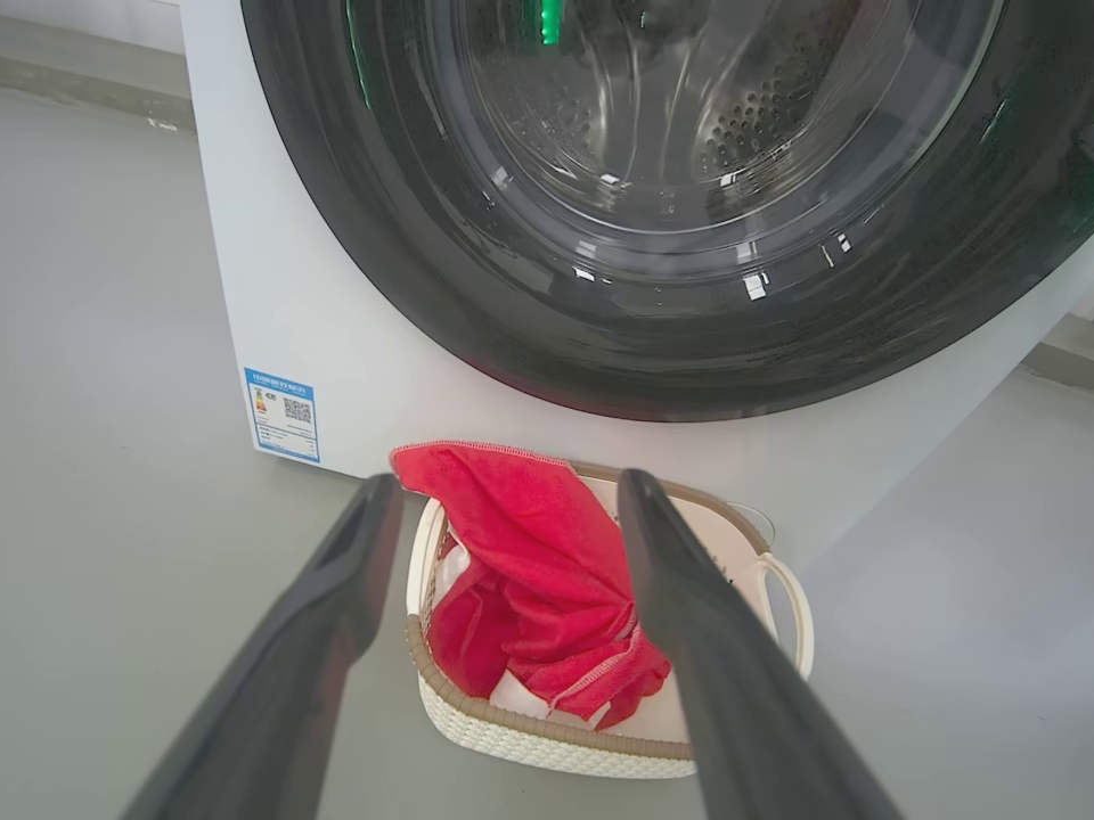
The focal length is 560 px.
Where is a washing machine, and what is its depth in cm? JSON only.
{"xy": [677, 237], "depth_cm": 38.9}
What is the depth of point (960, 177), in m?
0.292
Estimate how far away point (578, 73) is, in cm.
35.6
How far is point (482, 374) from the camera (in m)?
0.469
